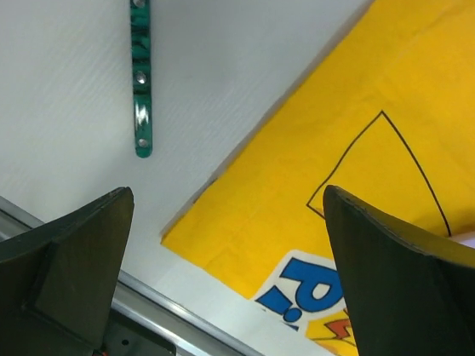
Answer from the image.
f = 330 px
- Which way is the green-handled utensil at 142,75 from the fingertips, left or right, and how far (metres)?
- 0.056 metres to the left
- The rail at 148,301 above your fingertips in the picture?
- no
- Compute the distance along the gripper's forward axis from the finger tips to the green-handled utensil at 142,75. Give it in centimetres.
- 9.7 centimetres
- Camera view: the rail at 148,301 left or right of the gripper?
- left
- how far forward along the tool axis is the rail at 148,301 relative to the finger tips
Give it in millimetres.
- 7 millimetres
